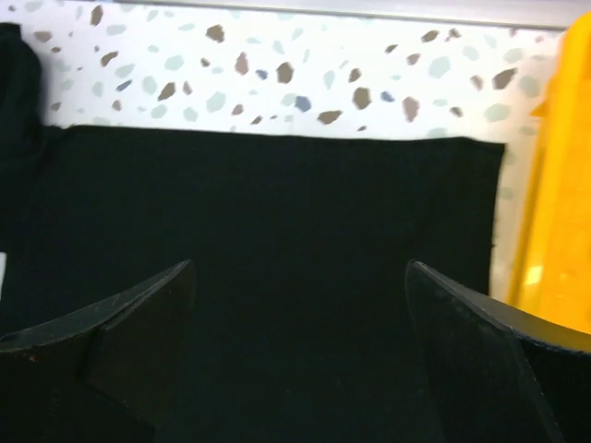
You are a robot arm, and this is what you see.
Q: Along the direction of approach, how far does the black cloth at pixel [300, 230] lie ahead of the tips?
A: 10.9 centimetres
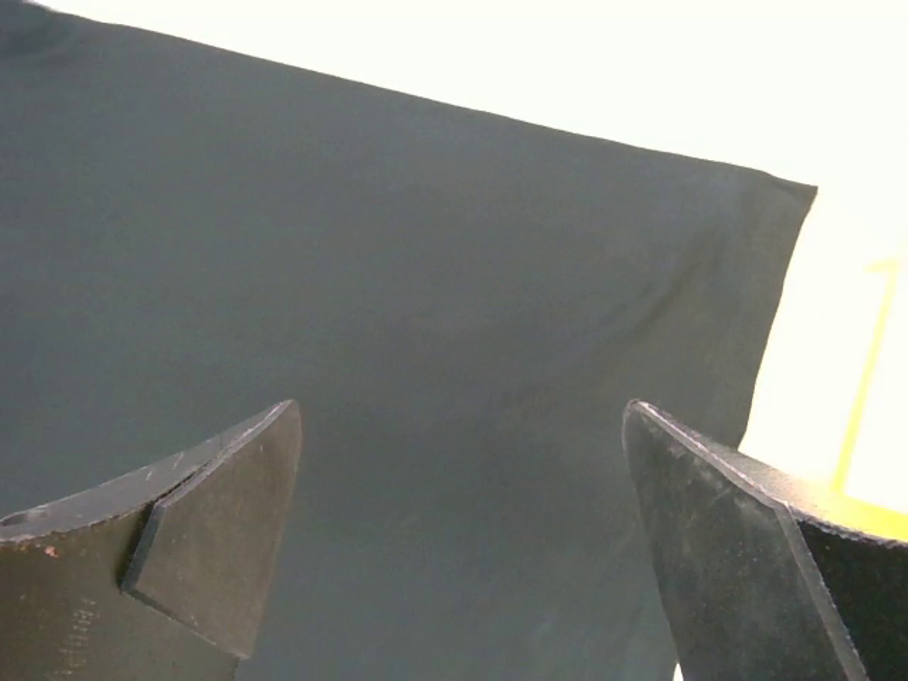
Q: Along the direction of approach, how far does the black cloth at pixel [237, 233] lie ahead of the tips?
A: 14.8 centimetres
